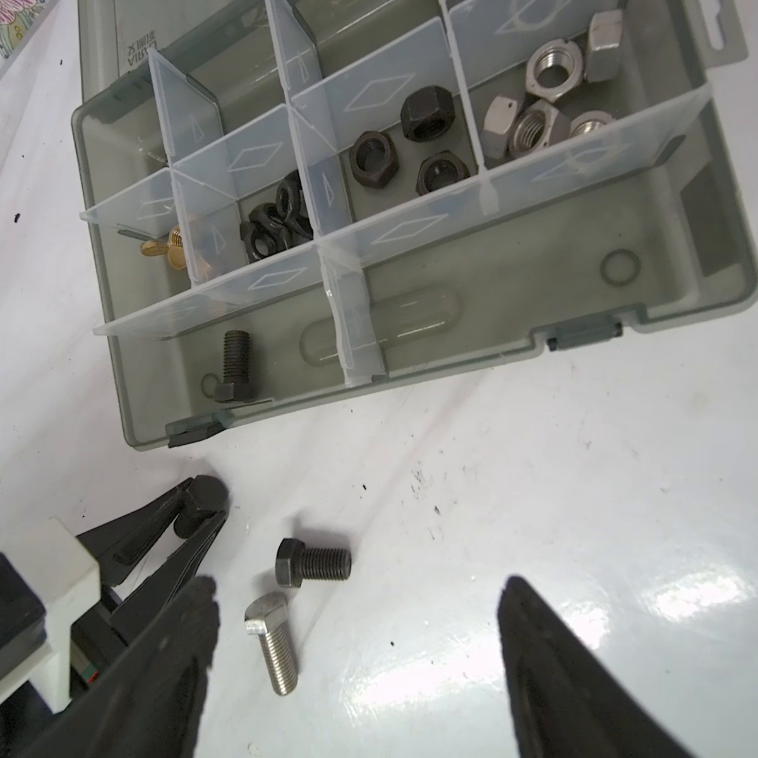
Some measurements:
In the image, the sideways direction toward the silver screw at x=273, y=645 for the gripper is left.
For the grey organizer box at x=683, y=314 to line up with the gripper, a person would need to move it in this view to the left.
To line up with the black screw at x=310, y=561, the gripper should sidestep left.
